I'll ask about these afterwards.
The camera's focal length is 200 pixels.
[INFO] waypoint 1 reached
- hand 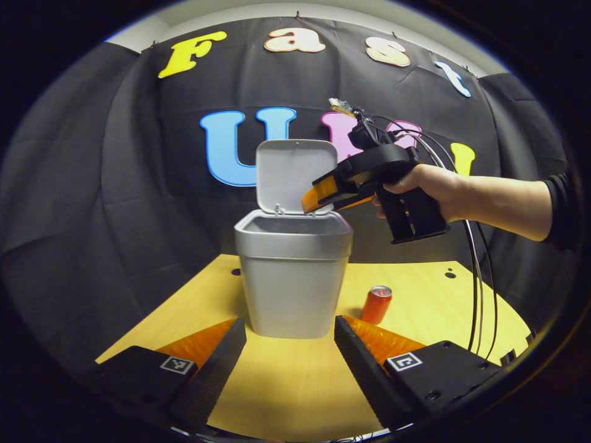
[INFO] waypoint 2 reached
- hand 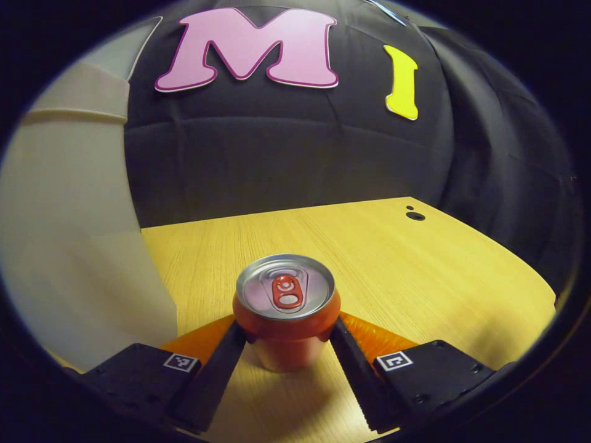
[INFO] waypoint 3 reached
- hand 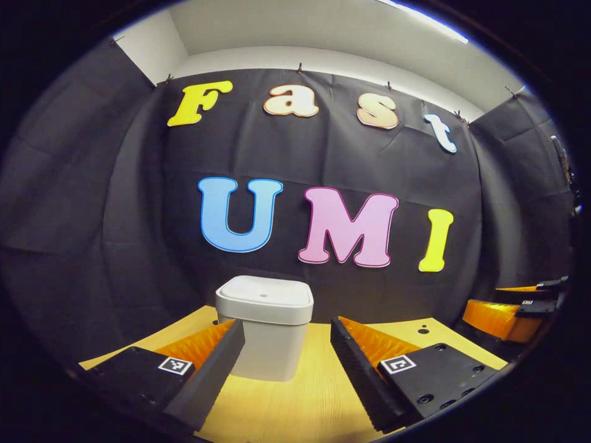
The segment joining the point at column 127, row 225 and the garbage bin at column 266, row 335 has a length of 31.0 in.
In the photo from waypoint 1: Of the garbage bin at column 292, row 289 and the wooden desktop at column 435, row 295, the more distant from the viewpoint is the wooden desktop.
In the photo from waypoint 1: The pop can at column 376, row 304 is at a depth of 16.3 in.
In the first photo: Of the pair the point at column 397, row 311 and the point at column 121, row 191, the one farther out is the point at column 121, row 191.
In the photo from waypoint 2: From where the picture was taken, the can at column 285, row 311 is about 3.6 in away.
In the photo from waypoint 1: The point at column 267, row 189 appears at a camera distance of 18.7 in.
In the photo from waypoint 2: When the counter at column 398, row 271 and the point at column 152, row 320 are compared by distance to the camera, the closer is the point at column 152, row 320.
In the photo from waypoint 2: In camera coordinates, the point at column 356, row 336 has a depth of 3.8 in.
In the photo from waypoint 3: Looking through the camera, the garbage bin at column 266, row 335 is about 12.9 in away.
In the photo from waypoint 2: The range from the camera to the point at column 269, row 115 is 13.1 in.
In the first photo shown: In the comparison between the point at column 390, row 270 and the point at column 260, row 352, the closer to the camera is the point at column 260, row 352.
